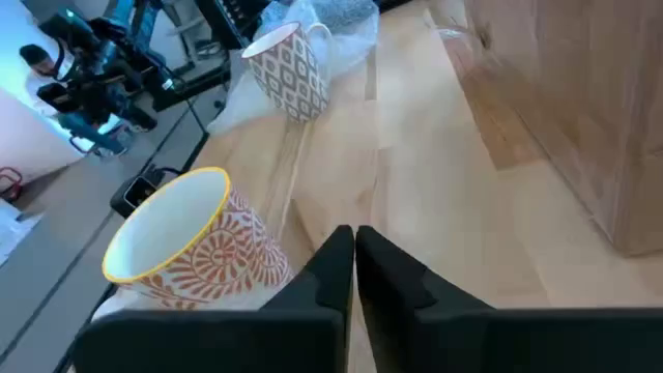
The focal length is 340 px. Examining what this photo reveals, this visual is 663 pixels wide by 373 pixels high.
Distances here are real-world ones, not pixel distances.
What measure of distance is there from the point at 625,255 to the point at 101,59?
0.89m

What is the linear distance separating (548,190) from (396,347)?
0.674 ft

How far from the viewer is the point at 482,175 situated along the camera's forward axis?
10.08 inches

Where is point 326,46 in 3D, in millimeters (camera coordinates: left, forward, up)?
(8, 494, 209)

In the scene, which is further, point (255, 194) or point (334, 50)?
point (334, 50)

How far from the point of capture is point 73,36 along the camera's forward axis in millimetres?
680

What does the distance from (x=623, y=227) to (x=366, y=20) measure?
0.51 meters

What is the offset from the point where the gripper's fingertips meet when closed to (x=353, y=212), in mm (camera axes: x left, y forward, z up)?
(-8, 178, -3)

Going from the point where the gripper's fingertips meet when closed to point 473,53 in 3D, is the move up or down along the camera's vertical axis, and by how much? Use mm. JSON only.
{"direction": "up", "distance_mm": 177}

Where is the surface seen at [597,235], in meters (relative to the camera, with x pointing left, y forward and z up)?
(-0.149, 0.187, -0.027)

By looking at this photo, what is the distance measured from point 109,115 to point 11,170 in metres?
2.64

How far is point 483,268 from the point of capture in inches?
7.96

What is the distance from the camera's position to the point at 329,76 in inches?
20.12

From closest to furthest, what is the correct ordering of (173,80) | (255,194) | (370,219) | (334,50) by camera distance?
(370,219) → (255,194) → (334,50) → (173,80)

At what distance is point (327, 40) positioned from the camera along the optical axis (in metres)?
0.49

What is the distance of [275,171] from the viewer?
397 mm

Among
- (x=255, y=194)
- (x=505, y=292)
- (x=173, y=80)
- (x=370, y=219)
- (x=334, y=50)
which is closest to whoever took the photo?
(x=505, y=292)

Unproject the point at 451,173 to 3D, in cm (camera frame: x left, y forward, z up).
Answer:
(-9.6, 27.1, 1.1)

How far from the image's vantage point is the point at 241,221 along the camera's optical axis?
193mm

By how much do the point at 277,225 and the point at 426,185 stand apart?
14.3cm

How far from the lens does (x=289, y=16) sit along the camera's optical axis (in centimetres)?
51.9

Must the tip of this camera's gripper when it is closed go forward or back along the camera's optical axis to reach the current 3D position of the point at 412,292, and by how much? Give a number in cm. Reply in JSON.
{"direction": "back", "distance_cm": 4.5}

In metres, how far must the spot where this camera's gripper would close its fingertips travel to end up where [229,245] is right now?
0.10

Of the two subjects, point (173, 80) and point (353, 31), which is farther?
point (173, 80)

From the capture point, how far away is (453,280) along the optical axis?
0.675 ft

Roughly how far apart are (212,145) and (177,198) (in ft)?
1.10

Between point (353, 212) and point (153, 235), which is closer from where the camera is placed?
point (153, 235)
